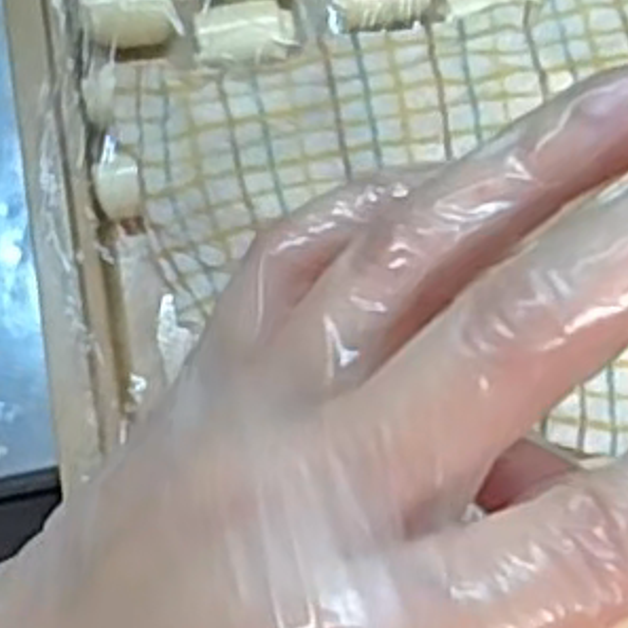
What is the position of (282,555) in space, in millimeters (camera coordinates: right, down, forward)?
(-4, 29, 151)

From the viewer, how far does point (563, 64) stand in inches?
21.80

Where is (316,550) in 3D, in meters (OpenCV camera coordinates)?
(0.000, 0.028, 0.151)

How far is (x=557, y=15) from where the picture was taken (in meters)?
0.560

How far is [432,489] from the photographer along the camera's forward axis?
5.99 inches

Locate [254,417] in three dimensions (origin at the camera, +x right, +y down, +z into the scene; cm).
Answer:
(-0.8, 1.4, 16.6)

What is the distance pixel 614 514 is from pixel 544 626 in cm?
1.6

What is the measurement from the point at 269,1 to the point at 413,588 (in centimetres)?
46.6

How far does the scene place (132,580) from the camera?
0.165 metres

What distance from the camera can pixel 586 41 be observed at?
556 mm

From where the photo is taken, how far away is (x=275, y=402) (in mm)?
165

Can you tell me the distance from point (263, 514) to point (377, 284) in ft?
0.112

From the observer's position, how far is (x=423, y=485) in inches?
5.98

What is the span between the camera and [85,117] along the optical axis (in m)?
0.556

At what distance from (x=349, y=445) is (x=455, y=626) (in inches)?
1.00

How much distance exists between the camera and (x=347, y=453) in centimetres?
15.5
